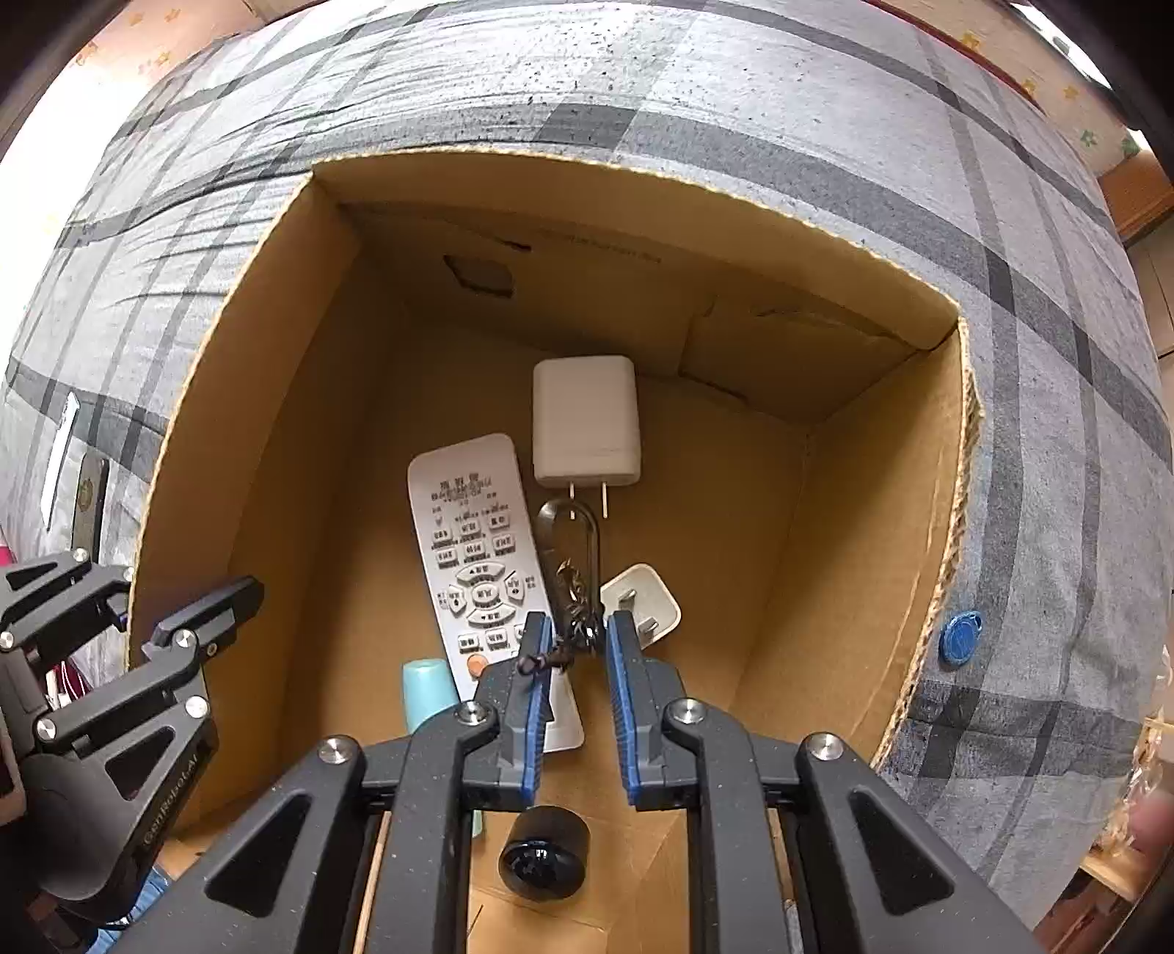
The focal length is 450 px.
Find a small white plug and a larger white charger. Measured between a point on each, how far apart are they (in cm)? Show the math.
Small white plug: pixel (645, 606), depth ~ 16.0 cm
Larger white charger: pixel (586, 434), depth ~ 17.3 cm
Offset across the image ~ 6.7 cm
Depth offset = 17.3 - 16.0 = 1.3 cm
Total distance = sqrt(offset across the image**2 + depth offset**2) = sqrt(6.7**2 + 1.3**2) = 6.8 cm
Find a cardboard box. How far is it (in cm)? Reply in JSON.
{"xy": [243, 412], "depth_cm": 12.4}
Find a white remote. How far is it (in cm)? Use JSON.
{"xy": [478, 558], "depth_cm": 17.4}
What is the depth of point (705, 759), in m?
0.06
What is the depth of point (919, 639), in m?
0.07
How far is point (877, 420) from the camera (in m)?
0.13
